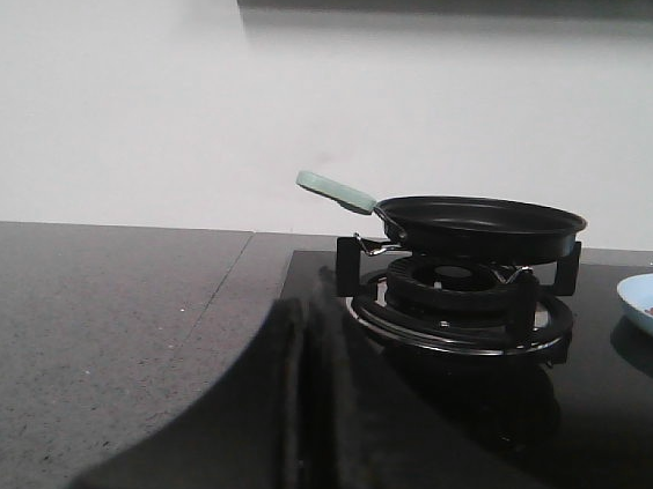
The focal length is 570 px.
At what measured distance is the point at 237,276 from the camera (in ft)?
1.891

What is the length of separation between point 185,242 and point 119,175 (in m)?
0.140

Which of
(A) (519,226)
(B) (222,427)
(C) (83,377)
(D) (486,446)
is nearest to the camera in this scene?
(B) (222,427)

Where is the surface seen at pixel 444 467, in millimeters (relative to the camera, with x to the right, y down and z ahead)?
(13, 24, 64)

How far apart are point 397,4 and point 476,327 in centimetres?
43.1

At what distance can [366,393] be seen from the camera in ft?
0.273

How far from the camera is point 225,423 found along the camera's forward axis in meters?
0.071

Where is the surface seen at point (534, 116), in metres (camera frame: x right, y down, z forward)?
(0.260, -0.161, 0.713)

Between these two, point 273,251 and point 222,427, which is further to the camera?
point 273,251

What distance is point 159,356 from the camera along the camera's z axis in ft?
1.301

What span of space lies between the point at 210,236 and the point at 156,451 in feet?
2.218

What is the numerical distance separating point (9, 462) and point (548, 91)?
67.1 cm

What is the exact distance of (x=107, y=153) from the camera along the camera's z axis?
0.731m

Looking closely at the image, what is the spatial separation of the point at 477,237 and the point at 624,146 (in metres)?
0.440

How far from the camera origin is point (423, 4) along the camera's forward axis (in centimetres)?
67.6

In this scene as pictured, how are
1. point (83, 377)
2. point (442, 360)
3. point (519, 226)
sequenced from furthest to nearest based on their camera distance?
point (519, 226), point (442, 360), point (83, 377)

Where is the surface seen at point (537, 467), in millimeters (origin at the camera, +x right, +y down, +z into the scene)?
(105, 110, 293)

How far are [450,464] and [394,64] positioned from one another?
2.237ft

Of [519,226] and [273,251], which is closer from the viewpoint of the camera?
[519,226]

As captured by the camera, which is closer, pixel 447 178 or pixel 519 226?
pixel 519 226

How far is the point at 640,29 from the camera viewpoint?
68.2cm

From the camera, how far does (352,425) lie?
0.246 feet

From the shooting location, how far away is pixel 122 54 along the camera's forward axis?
694 mm
